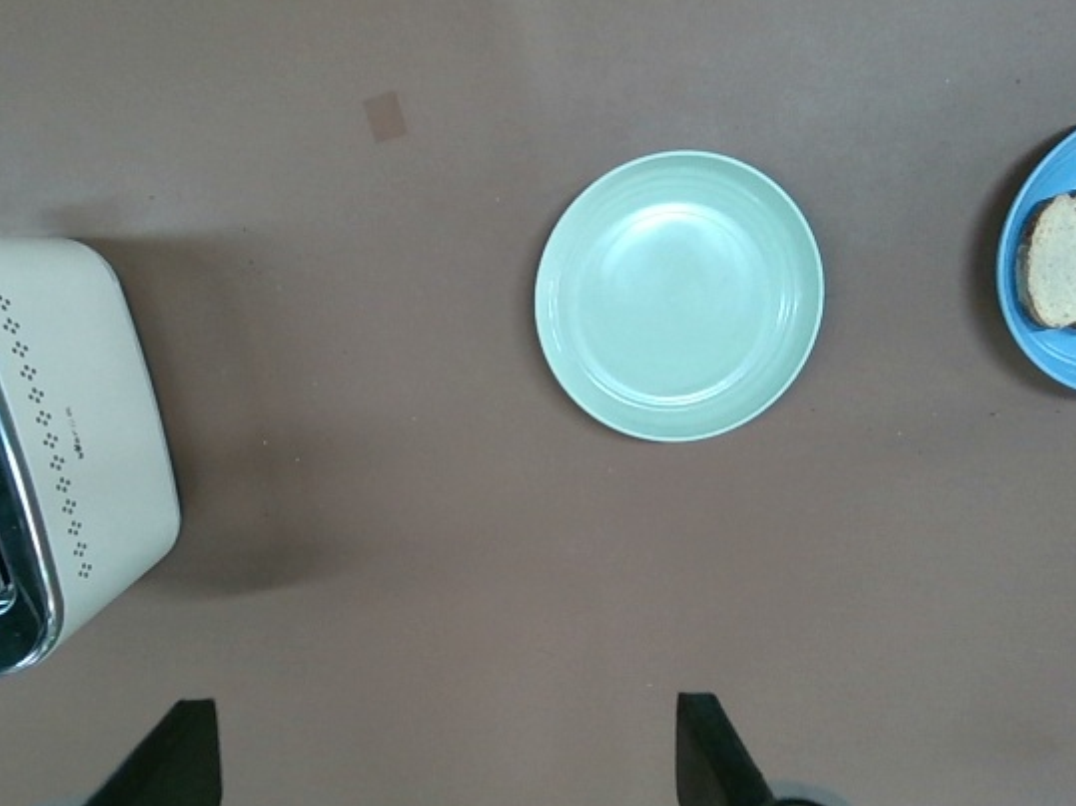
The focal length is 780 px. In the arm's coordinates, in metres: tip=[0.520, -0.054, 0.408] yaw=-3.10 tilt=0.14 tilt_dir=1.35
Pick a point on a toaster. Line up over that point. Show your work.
Toaster: at (66, 453)
Where the gripper would land: (506, 382)
Gap right in the picture ≈ -0.252 m
Gap up in the picture ≈ -0.014 m
Picture right, in the arm's axes = (cos(yaw), sin(yaw)) = (cos(-3.10), sin(-3.10)) = (-0.999, -0.042)
Picture up, in the arm's axes = (-sin(yaw), cos(yaw)) = (0.042, -0.999)
Move = gap right × picture right + gap up × picture up = -0.252 × (-0.999, -0.042) + (-0.014) × (0.042, -0.999) = (0.251, 0.025) m
Goal = tip + move = (0.520, -0.054) + (0.251, 0.025) = (0.771, -0.029) m
Distance to move = √(0.251² + 0.025²) = 0.252 m
Lined up to begin with (within 0.02 m)? 0.252 ≥ 0.02, so no
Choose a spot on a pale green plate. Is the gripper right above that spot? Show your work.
Pale green plate: at (679, 294)
Where the gripper would land: (506, 382)
Gap right in the picture ≈ 0.124 m
Gap up in the picture ≈ 0.061 m
Picture right, in the arm's axes = (cos(yaw), sin(yaw)) = (cos(-3.10), sin(-3.10)) = (-0.999, -0.042)
Picture up, in the arm's axes = (-sin(yaw), cos(yaw)) = (0.042, -0.999)
Move = gap right × picture right + gap up × picture up = 0.124 × (-0.999, -0.042) + 0.061 × (0.042, -0.999) = (-0.121, -0.066) m
Goal = tip + move = (0.520, -0.054) + (-0.121, -0.066) = (0.399, -0.120) m
Distance to move = √((-0.121)² + (-0.066)²) = 0.138 m
Lined up (within 0.02 m)? 0.138 ≥ 0.02, so no
